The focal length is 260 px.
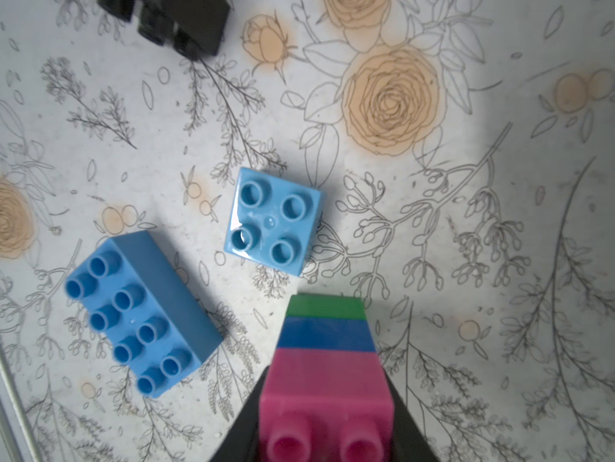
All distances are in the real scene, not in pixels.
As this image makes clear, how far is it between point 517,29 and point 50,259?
9.19 inches

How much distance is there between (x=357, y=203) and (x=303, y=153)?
3.1 cm

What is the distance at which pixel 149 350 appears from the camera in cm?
11.7

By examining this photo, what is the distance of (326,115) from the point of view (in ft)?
0.352

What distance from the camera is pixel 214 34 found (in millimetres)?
106

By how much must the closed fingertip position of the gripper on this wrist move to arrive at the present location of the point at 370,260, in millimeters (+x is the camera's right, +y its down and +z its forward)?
(22, -38, 18)

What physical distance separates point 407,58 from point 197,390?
175mm

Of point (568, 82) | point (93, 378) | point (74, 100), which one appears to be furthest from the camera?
point (93, 378)

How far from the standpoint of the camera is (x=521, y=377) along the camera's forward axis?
0.108 metres

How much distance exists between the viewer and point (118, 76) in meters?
0.122

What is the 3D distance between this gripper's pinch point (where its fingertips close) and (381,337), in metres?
0.036

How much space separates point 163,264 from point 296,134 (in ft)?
0.276

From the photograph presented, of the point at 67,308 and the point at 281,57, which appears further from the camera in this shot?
the point at 67,308

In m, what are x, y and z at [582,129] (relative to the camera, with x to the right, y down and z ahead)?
(0.103, -0.035, 0.091)

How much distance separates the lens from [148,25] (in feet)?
0.291

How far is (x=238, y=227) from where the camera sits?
0.097m

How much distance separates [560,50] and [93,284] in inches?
8.00

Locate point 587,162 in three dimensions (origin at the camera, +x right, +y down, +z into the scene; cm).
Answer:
(10.7, -2.4, 9.2)

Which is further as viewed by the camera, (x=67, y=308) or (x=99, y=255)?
(x=67, y=308)

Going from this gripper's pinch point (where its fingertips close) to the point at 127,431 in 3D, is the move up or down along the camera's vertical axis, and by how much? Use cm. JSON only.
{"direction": "down", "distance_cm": 5.5}

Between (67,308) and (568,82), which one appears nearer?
(568,82)

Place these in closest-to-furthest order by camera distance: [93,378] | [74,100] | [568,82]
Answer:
[568,82], [74,100], [93,378]

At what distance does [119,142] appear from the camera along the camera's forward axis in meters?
0.127

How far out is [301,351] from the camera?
0.078m

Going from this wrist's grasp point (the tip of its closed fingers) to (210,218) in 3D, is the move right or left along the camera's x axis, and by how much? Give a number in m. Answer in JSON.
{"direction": "left", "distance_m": 0.051}

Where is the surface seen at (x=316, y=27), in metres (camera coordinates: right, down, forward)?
(0.004, -0.076, 0.103)

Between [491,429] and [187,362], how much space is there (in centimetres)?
13.9
